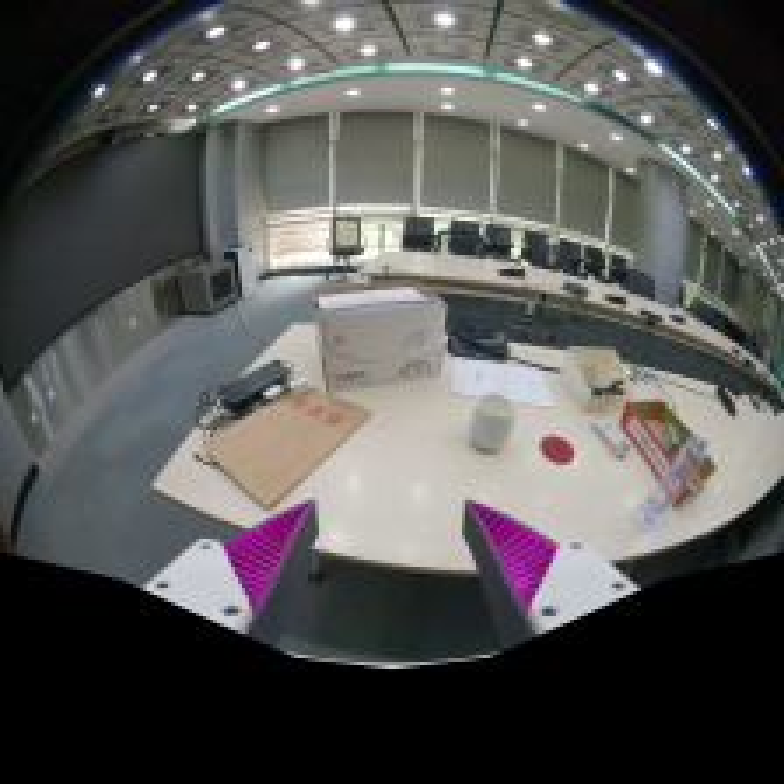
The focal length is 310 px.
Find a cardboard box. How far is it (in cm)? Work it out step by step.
Pixel: (379, 337)
Endpoints: (318, 340), (444, 327)
Size in pixels = sqrt((444 - 318)^2 + (340 - 327)^2) = 127 px
Actual size: about 31.9 cm
Distance from the camera = focal length * actual size / size in pixels = 310 * 31.9 / 127 = 77.9 cm
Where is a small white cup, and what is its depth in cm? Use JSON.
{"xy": [491, 425], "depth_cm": 58.5}
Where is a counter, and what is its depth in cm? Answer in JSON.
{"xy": [421, 474], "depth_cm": 58.3}
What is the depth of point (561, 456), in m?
0.61
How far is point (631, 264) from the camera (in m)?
4.83
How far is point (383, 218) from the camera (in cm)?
466.0
